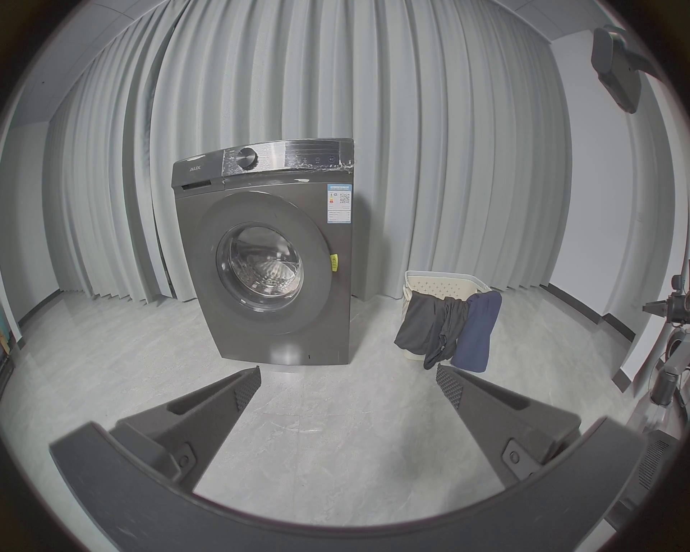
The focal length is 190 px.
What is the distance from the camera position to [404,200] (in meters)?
1.028

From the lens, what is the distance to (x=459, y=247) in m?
1.183

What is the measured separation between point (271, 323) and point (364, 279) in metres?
0.716

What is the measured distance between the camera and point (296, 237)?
1.660 ft

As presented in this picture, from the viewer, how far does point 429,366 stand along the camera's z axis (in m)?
0.662

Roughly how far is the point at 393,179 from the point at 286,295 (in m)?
0.902

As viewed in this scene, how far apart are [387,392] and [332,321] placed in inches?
13.90

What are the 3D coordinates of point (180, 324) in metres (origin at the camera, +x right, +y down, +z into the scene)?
(-1.047, 0.315, 0.936)

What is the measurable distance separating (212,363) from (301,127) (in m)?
1.263

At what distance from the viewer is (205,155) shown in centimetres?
41.7

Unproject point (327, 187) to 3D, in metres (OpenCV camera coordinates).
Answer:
(-0.046, -0.239, 0.479)

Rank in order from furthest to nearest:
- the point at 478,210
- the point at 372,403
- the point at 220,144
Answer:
the point at 478,210
the point at 220,144
the point at 372,403

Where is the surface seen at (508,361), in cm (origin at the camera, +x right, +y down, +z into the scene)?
(82.6, 43.3, 70.1)

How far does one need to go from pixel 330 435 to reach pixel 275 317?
0.433 metres

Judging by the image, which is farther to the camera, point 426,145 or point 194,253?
point 426,145

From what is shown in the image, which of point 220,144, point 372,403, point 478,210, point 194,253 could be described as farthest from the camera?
point 478,210

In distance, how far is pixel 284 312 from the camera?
0.600 metres

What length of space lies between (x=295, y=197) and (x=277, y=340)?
52.0 centimetres

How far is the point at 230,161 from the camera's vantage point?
1.403ft

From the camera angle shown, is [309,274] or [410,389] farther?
[410,389]

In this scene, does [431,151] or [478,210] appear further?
[478,210]

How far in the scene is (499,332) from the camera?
0.909m

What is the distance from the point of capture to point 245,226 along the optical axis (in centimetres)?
51.8
